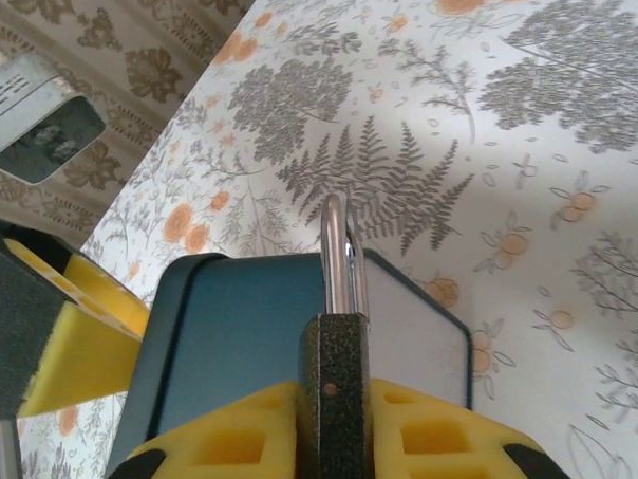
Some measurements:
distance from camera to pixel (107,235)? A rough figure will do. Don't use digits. four hundred sixty-nine millimetres
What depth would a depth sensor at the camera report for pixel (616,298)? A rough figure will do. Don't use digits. one hundred seventy-three millimetres
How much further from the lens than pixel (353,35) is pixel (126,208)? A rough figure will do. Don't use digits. one hundred nineteen millimetres
